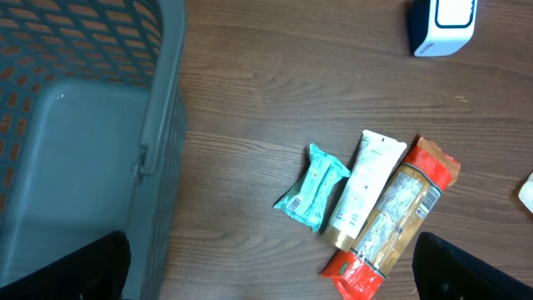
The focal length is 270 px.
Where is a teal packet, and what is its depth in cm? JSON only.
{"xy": [302, 203], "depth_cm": 44.3}
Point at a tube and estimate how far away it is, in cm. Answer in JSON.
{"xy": [381, 149], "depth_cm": 46.3}
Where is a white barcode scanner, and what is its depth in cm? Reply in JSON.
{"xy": [441, 19], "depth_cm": 46.9}
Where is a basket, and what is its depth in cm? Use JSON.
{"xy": [93, 112], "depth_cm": 45.1}
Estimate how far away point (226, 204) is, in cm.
45.8
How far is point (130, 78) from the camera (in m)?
0.421
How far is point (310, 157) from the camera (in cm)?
45.6
